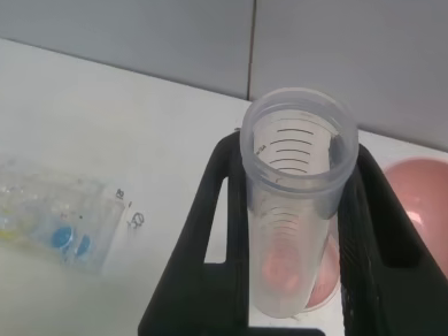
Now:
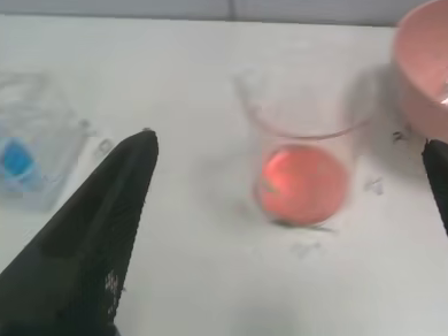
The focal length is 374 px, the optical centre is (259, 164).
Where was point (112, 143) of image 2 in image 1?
[144, 218]
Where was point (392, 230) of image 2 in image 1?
[338, 324]
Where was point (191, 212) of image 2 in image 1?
hidden
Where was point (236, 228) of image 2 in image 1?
hidden
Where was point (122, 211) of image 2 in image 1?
on the gripper
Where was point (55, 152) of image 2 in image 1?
[98, 222]
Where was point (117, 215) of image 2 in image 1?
on the gripper
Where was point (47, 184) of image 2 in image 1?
[93, 250]
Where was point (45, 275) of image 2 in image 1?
on the gripper
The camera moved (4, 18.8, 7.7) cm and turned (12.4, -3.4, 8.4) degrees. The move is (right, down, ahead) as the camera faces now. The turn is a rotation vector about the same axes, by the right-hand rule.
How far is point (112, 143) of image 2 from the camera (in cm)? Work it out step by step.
Same point in image 1: (144, 218)
Lens distortion: small
Without the rotation = (144, 218) rotated by (-12.4, 3.4, -8.4) degrees = (177, 319)
Parallax in y = 319 - 143 = 176 px
Pixels from centre = 319 - 164 = 155 px
Depth = (focal length * move down - pixels from centre * move ahead) / parallax = (374 * 18.8 - 155 * 7.7) / 176 = (7031.2 - 1193.5) / 176 = 5837.7 / 176 = 33.2 cm
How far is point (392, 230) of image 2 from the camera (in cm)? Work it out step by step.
Same point in image 1: (338, 324)
Lens distortion: small
Without the rotation = (338, 324) rotated by (-12.4, 3.4, -8.4) degrees = (406, 417)
Parallax in y = 417 - 230 = 187 px
Pixels from centre = 417 - 164 = 253 px
Depth = (focal length * move down - pixels from centre * move ahead) / parallax = (374 * 18.8 - 253 * 7.7) / 187 = (7031.2 - 1948.1) / 187 = 5083.1 / 187 = 27.2 cm
